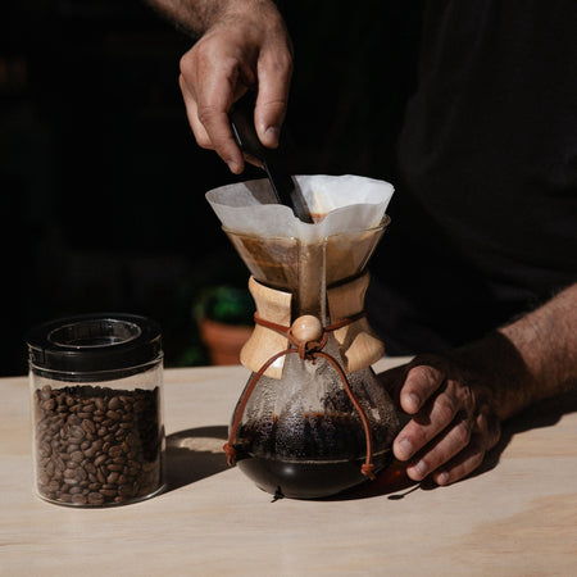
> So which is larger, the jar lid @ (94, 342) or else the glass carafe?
It'd be the glass carafe.
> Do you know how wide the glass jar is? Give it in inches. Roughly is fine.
I'd estimate 4 inches.
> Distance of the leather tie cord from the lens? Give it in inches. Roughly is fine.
I'd estimate 40 inches.
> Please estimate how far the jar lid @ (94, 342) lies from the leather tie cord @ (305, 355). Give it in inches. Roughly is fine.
Close to 7 inches.
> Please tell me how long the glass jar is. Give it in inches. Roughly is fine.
6 inches or so.
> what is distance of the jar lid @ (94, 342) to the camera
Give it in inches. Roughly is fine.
The jar lid @ (94, 342) sits about 43 inches away.
